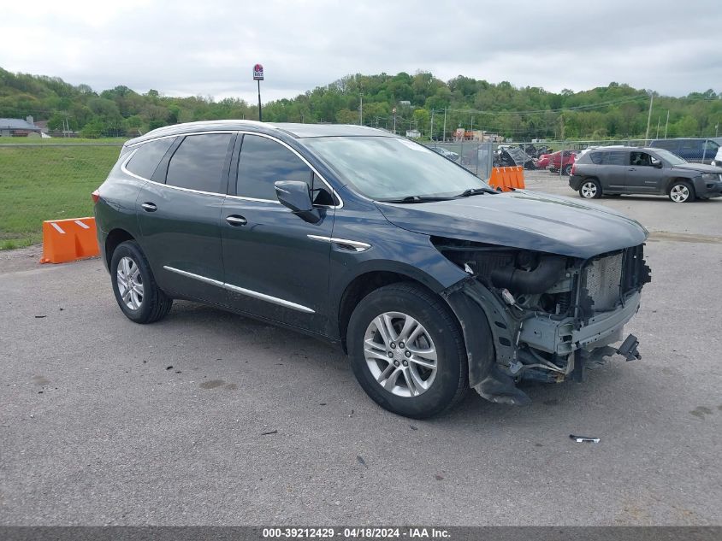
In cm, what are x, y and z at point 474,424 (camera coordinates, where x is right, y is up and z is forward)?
(71, -97, 382)

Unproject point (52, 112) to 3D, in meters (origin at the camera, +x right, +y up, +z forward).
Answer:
(-23.66, 12.15, 46.64)

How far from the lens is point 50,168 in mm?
20149

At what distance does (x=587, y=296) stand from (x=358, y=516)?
72.7 inches

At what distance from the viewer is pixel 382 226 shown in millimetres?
3879

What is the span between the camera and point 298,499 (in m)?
3.03

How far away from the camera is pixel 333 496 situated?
10.00 feet

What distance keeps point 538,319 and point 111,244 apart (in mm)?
4507

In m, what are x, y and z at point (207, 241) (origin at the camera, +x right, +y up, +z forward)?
(-1.26, 0.24, 4.97)

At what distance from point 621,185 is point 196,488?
694 inches

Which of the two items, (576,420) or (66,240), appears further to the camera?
(66,240)

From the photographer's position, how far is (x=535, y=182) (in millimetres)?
27020

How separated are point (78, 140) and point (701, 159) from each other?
27.6 m

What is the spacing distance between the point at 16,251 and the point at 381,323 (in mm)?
8435

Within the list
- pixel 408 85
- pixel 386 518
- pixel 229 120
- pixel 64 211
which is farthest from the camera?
pixel 408 85

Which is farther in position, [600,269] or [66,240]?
[66,240]

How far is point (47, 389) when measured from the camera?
4.40 meters

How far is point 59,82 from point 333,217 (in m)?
63.3

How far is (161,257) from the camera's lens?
17.9ft

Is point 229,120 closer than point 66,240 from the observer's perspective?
Yes

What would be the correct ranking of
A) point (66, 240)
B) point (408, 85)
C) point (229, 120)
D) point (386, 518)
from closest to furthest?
point (386, 518) → point (229, 120) → point (66, 240) → point (408, 85)

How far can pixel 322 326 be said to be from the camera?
14.1 ft

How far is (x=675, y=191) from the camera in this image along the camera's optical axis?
17412 millimetres
